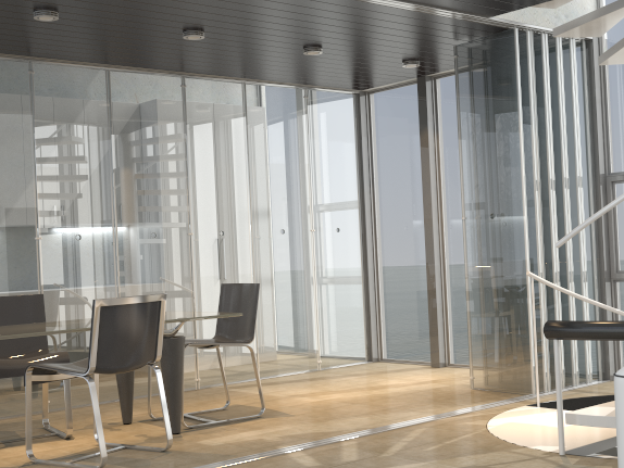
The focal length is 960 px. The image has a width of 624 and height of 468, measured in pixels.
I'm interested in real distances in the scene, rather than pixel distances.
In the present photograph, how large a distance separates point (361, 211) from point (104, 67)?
2.97 metres

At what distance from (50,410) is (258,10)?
11.2ft

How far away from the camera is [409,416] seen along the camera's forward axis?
6354mm

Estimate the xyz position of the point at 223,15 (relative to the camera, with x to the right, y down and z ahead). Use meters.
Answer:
(-0.58, -1.43, 6.36)

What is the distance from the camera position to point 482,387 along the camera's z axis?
23.9ft

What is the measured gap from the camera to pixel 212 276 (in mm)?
8394

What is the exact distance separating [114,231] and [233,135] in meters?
1.45

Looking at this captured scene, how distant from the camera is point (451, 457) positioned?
5.03 metres

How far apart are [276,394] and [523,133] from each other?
111 inches

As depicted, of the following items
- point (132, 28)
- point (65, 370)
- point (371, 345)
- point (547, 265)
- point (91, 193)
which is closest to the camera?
point (65, 370)

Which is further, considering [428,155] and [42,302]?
[428,155]

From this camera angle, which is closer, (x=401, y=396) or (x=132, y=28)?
(x=132, y=28)

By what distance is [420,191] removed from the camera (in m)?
9.10

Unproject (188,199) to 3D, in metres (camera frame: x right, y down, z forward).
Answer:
(-1.04, -0.29, 8.26)

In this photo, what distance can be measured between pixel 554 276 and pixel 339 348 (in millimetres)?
2800

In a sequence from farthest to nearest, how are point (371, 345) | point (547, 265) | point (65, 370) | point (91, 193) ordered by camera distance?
point (371, 345) → point (91, 193) → point (547, 265) → point (65, 370)

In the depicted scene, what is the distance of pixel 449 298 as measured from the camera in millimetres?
8842

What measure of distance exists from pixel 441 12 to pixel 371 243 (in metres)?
3.53

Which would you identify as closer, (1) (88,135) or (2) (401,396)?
(2) (401,396)

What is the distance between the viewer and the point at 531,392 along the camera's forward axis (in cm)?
687

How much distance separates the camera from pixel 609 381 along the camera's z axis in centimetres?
737

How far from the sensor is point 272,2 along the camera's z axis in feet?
19.9

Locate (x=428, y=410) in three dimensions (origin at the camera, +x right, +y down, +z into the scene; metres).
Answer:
(0.80, 1.21, 6.52)
